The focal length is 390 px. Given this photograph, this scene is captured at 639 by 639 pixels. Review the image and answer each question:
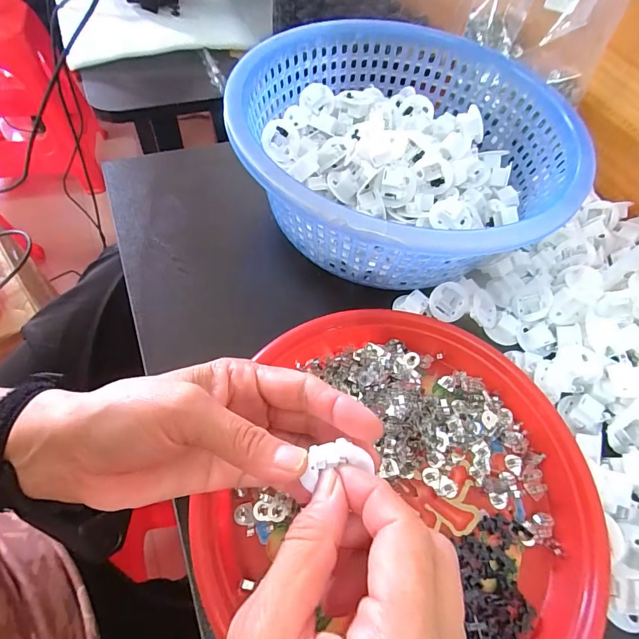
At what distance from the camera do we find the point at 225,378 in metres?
0.200

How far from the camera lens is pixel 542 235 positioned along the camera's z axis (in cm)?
24.9

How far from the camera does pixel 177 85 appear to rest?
48.5 centimetres

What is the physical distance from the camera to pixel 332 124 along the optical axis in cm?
36.5

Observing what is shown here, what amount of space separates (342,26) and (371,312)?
0.276 metres

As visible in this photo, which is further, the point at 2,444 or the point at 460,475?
the point at 460,475

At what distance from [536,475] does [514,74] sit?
0.345 metres

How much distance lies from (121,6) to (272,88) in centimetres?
36.7

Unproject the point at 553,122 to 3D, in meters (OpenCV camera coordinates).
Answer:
(0.200, -0.169, 0.338)

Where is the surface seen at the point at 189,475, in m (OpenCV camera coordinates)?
(-0.066, 0.079, 0.200)

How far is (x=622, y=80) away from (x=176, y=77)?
491 millimetres

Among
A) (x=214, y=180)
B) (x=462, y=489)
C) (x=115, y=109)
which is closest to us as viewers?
(x=462, y=489)

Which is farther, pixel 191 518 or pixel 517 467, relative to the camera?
pixel 517 467

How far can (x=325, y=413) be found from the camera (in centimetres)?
18.9

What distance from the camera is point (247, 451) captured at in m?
0.168

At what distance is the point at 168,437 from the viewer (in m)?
0.169

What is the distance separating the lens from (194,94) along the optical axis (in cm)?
47.6

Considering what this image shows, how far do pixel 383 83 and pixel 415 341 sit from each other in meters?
0.282

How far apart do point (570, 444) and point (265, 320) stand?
0.242 meters

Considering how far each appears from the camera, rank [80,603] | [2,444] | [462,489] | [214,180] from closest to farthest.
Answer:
[2,444], [462,489], [80,603], [214,180]

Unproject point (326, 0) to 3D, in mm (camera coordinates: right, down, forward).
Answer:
(9, -416, 514)

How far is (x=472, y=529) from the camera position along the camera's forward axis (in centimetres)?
24.9

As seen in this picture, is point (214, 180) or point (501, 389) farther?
point (214, 180)
